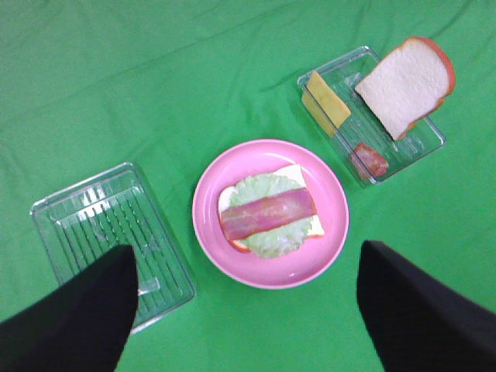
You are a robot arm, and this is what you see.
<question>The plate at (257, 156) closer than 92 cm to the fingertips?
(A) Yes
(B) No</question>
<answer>(A)</answer>
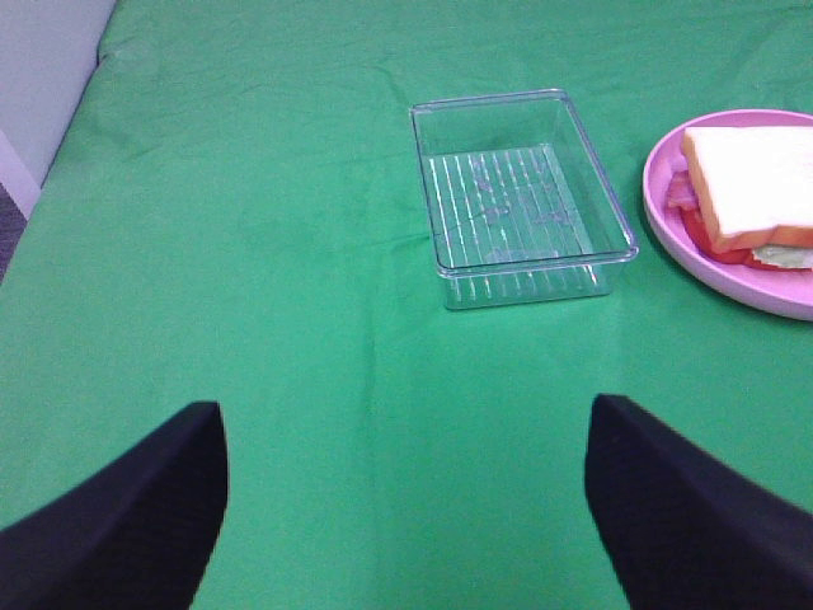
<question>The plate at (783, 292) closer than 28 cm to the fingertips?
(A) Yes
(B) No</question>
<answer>(B)</answer>
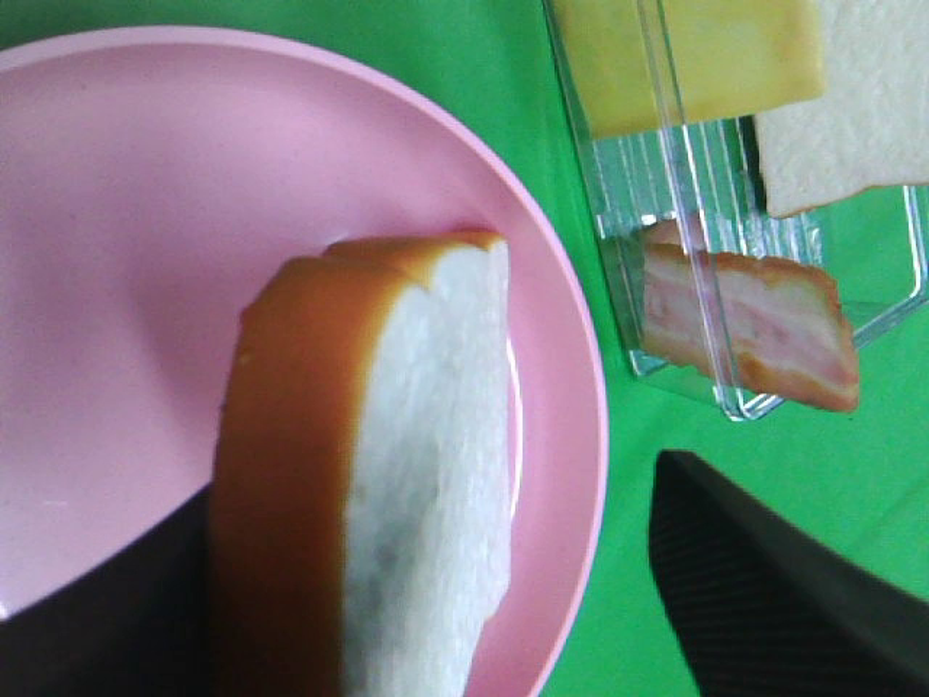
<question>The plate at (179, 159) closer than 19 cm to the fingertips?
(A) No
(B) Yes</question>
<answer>(B)</answer>
